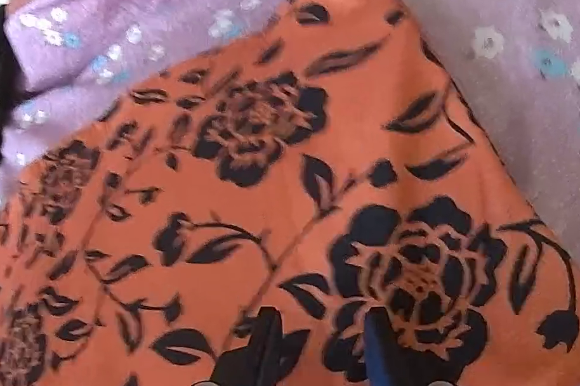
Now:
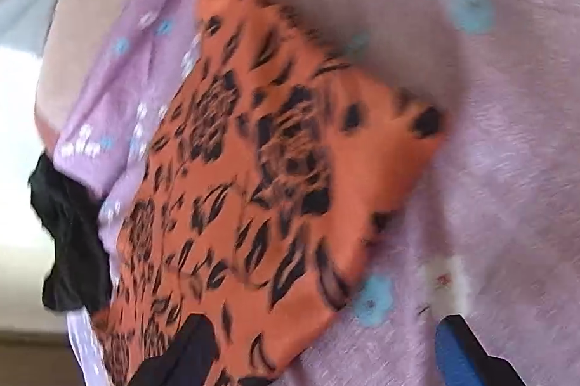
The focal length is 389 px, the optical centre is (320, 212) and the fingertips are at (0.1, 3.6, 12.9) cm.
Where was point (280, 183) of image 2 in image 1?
[366, 308]
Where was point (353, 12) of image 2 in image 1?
[519, 146]
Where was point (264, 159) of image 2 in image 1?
[358, 262]
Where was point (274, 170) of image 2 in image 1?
[371, 289]
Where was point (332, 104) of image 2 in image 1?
[523, 282]
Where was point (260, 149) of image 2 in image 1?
[353, 243]
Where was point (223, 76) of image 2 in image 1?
[301, 87]
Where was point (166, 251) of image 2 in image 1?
[95, 241]
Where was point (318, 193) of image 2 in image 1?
[426, 357]
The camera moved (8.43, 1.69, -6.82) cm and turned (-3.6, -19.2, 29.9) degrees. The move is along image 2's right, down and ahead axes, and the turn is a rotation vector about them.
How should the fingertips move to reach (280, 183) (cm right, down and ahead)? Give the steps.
Match in image 1: (366, 308)
Lens distortion: small
Corrected for the turn = (366, 308) rotated by (3.6, 19.2, -29.9) degrees = (544, 218)
Shift in x = 544 - 280 = 264 px
Pixels from centre = 544 - 320 = 224 px
Depth = (focal length * move right - pixels from centre * move ahead) / shift = (389 * 8.43 - 224 * (-6.82)) / 264 = (3279.27 - (-1527.68)) / 264 = 4806.95 / 264 = 18.2 cm
Right of the camera = (x - centre x) * depth / focal length = (280 - 320) * 18.2 / 389 = -1.9 cm
Down from the camera = (y - centre y) * depth / focal length = (183 - 212) * 18.2 / 389 = -1.4 cm
Offset = (right, down, depth) - fingertips = (-1.9, -1.4, 18.2) - (0.1, 3.6, 12.9) = (-2.0, -5.0, 5.3) cm
Is that point where the fingertips would close? no
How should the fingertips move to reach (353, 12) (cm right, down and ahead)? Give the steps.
Match in image 1: (519, 146)
Lens distortion: noticeable, but triangulation still works here
Corrected for the turn = (519, 146) rotated by (3.6, 19.2, -29.9) degrees = (634, -55)
Shift in x = 634 - 353 = 281 px
Pixels from centre = 634 - 320 = 314 px
Depth = (focal length * move right - pixels from centre * move ahead) / shift = (389 * 8.43 - 314 * (-6.82)) / 281 = (3279.27 - (-2141.48)) / 281 = 5420.75 / 281 = 19.3 cm
Right of the camera ≈ 1.8 cm
Down from the camera ≈ -11.0 cm
Offset = (right, down, depth) - fingertips = (1.8, -11.0, 19.3) - (0.1, 3.6, 12.9) = (1.7, -14.6, 6.4) cm
Is that point where the fingertips would close? no
